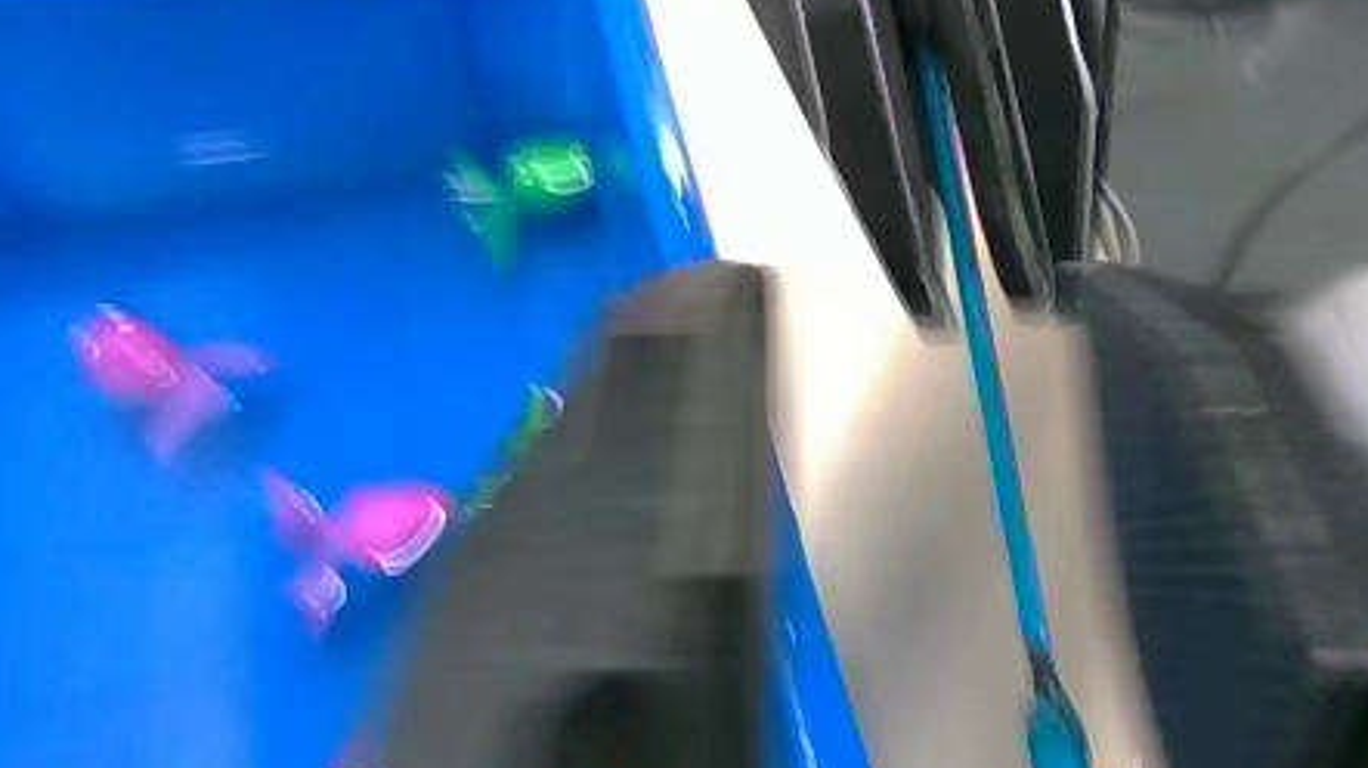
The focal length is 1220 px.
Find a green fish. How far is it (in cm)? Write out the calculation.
Position in the image: (546, 178)
Edge pixels: (466, 218), (583, 143)
Span in the image = sqrt((583 - 466)^2 + (218 - 143)^2) = 139 px
Physical span ≈ 3.5 cm
Depth = focal length * physical span / span in the image = 1220 * 3.5 / 139 = 30.7 cm
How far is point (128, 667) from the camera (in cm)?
23.4
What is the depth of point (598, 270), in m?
0.299
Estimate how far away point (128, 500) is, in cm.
25.3
